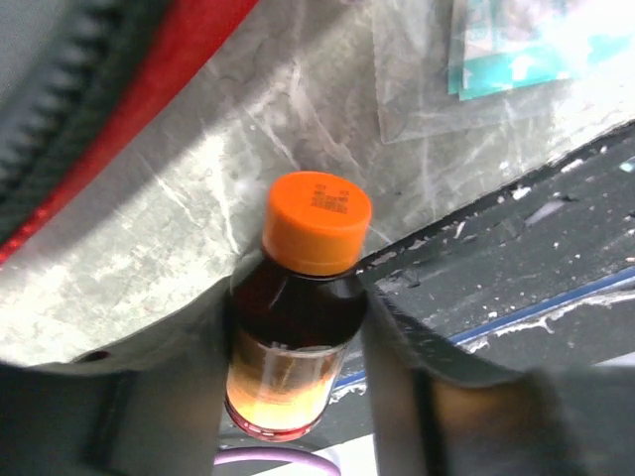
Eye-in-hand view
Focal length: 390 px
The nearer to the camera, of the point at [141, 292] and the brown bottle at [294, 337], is the brown bottle at [294, 337].
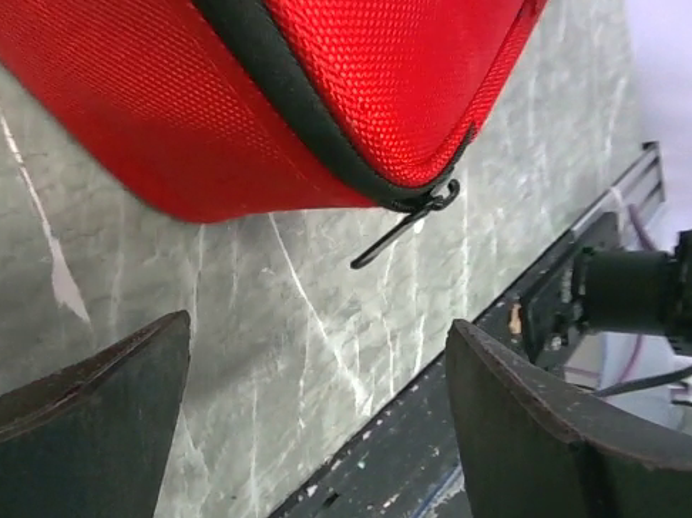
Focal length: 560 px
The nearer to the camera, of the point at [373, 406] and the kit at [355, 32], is the kit at [355, 32].
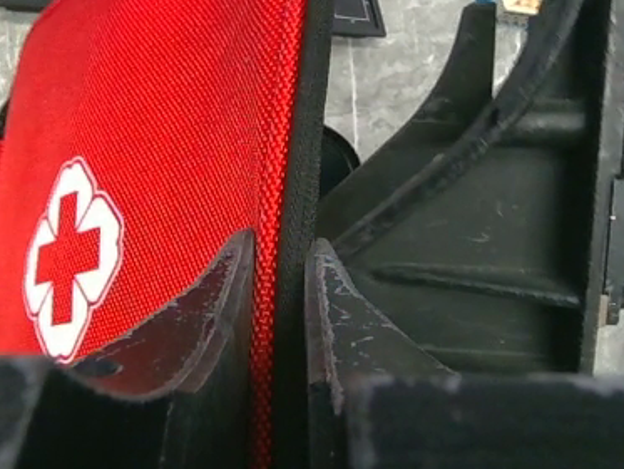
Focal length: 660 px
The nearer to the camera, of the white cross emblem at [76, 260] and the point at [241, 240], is the point at [241, 240].
